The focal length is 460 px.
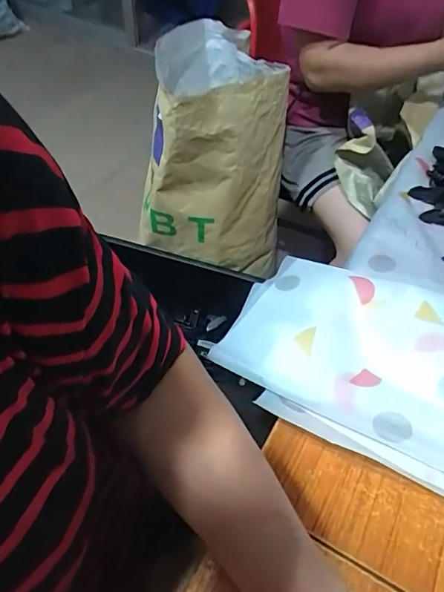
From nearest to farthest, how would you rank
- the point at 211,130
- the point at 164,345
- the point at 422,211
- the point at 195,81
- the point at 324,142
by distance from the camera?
1. the point at 164,345
2. the point at 422,211
3. the point at 211,130
4. the point at 324,142
5. the point at 195,81

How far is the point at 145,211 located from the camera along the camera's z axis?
898 millimetres

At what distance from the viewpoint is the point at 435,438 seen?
0.390m

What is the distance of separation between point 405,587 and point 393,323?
0.226 m

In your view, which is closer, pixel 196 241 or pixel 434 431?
pixel 434 431

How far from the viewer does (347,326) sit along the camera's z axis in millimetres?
455

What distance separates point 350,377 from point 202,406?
0.533 ft

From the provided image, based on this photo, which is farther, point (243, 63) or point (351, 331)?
point (243, 63)

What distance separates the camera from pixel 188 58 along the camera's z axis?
36.07 inches

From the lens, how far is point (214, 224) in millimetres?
870

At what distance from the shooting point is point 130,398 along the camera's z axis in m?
0.313

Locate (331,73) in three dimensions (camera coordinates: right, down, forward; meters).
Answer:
(0.184, -0.375, 0.770)

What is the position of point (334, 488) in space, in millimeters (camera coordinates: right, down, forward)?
(95, 163, 388)

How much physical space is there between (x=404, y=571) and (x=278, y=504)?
148 mm

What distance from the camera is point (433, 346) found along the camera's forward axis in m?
0.440

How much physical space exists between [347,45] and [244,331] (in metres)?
0.554

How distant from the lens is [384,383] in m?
0.416

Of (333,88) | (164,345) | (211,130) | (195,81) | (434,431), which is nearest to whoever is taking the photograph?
(164,345)

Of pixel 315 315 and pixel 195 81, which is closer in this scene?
pixel 315 315

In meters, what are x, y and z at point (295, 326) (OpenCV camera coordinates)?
(0.074, 0.030, 0.462)

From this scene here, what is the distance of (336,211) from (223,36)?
0.431 metres

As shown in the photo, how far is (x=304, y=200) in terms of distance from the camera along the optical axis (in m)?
0.921

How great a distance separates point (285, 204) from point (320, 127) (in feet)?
0.788
